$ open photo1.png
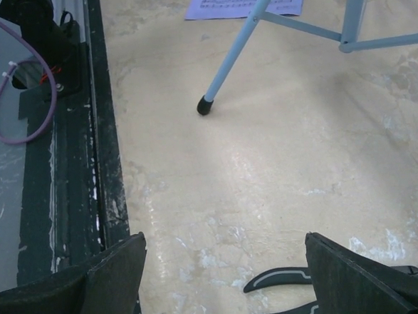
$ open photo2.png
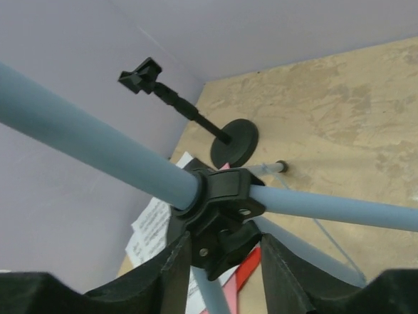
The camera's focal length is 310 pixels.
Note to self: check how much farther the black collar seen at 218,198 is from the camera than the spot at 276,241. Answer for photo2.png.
The black collar seen at 218,198 is more remote from the camera than the spot at 276,241 by 26 mm.
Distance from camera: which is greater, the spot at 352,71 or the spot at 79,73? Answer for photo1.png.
Of the spot at 352,71 and the spot at 79,73, the camera is farther from the spot at 79,73.
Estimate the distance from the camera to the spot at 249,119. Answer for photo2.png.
The spot at 249,119 is at a depth of 601 mm.
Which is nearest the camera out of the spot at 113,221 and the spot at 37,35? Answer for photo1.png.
Of the spot at 113,221 and the spot at 37,35, the camera is closer to the spot at 113,221.
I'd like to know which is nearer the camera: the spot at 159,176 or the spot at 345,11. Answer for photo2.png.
Of the spot at 159,176 and the spot at 345,11, the shallower in depth is the spot at 159,176.
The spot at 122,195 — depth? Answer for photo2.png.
Looking through the camera, the spot at 122,195 is about 702 mm away.
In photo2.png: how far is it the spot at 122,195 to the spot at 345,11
Going straight from the spot at 122,195 to the spot at 345,11 covers 558 mm.
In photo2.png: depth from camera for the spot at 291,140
Looking through the camera, the spot at 291,140 is about 496 mm away.
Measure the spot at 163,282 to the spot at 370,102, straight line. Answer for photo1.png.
The spot at 163,282 and the spot at 370,102 are 349 mm apart.
